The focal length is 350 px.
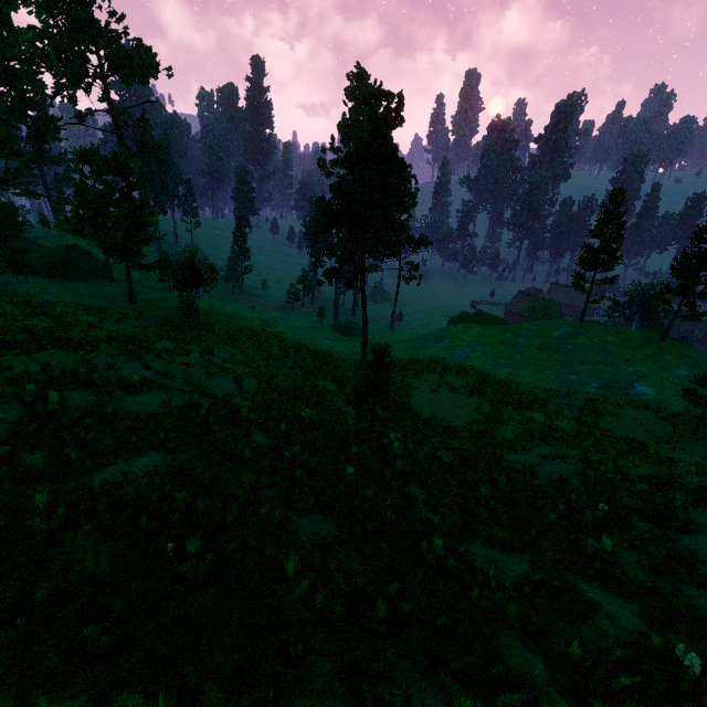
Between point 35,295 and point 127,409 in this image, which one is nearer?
point 127,409

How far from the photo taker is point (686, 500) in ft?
36.2

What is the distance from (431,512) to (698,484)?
11.0 meters

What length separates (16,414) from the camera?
9.09 meters

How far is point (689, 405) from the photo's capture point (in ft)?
100

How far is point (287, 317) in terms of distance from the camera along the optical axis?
67.0 metres

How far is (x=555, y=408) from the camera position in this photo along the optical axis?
30.5 meters

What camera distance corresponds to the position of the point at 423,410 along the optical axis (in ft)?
83.9

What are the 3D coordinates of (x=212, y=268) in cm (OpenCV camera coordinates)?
(-1483, -890, 3722)

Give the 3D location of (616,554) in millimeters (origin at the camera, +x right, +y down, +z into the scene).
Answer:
(5948, 4526, 7980)

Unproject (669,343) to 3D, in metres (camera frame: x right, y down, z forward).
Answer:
(36.04, -1.19, 40.25)

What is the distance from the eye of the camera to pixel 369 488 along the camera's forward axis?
9.22 metres

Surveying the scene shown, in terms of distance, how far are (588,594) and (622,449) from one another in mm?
21678

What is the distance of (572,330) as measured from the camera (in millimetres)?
45438

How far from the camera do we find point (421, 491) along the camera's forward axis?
10.1 metres

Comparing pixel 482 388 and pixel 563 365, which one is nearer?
pixel 482 388

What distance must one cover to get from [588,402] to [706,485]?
816 inches

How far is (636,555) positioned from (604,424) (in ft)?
75.4

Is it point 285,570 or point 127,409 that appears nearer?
point 285,570

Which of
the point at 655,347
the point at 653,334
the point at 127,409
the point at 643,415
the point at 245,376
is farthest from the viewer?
the point at 653,334

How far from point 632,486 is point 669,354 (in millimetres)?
35905

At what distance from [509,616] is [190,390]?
535 inches

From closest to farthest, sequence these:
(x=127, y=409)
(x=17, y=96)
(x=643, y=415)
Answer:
1. (x=127, y=409)
2. (x=643, y=415)
3. (x=17, y=96)
